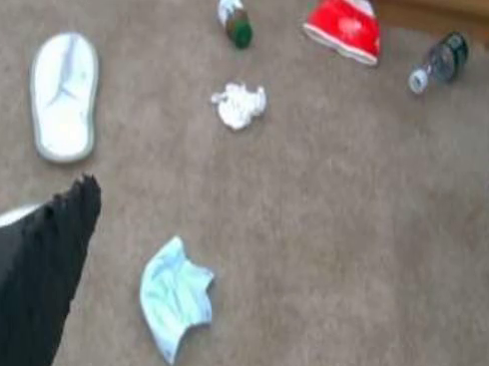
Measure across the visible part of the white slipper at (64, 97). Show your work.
Real span ≈ 9.9 cm
Edge pixels: (31, 97), (95, 97)
Span in pixels = 95 − 31 = 64 px
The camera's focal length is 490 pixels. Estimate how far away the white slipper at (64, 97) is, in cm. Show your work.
Depth = focal length × real span / span in pixels = 490 × 9.9 / 64 = 75.8 cm
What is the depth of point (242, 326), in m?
0.616
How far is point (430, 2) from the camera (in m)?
1.076
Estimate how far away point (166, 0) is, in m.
1.046
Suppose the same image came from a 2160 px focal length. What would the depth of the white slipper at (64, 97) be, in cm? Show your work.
Depth = focal length × real span / span in pixels = 2160 × 9.9 / 64 = 334.1 cm
